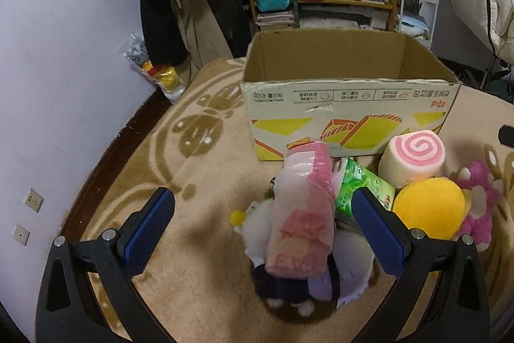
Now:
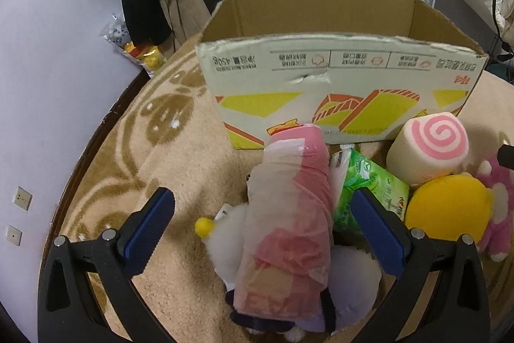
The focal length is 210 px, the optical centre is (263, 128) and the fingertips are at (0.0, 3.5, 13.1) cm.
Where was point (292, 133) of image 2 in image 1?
[305, 147]
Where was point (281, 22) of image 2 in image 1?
[297, 60]
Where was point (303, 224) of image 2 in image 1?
[314, 206]
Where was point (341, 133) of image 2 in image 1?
[342, 148]
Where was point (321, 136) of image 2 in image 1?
[327, 150]
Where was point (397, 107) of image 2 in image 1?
[384, 128]
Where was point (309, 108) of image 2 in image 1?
[318, 129]
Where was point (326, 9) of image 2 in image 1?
[333, 48]
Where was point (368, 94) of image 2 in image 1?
[361, 119]
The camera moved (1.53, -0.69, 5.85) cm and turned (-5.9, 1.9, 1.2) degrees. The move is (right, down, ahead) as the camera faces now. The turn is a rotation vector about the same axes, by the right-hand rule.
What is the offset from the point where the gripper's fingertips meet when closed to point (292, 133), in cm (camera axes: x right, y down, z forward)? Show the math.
Same point in image 1: (305, 147)
Lens distortion: small
Corrected for the turn = (305, 147) rotated by (5.9, -1.9, -1.2) degrees = (298, 124)
Disparity in y = 124 − 133 = -9 px, too small to triangulate
Estimated depth ≈ 15.8 cm
Right of the camera = (x − centre x) × depth ÷ focal length = (292 − 263) × 15.8 ÷ 210 = 2.2 cm
Down from the camera = (y − centre y) × depth ÷ focal length = (133 − 128) × 15.8 ÷ 210 = 0.4 cm
Offset = (right, down, depth) − fingertips = (2.2, 0.4, 15.8) − (0.0, 3.5, 13.1) = (2.2, -3.1, 2.7) cm
Between the fingers? no
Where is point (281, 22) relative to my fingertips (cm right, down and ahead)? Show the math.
Same point in image 1: (297, 60)
Lens distortion: too large to triangulate
Estimated depth ≈ 23.4 cm
Right of the camera ≈ 2.3 cm
Down from the camera ≈ -13.1 cm
Offset = (right, down, depth) − fingertips = (2.3, -13.1, 23.4) − (0.0, 3.5, 13.1) = (2.3, -16.6, 10.3) cm
Between the fingers? no
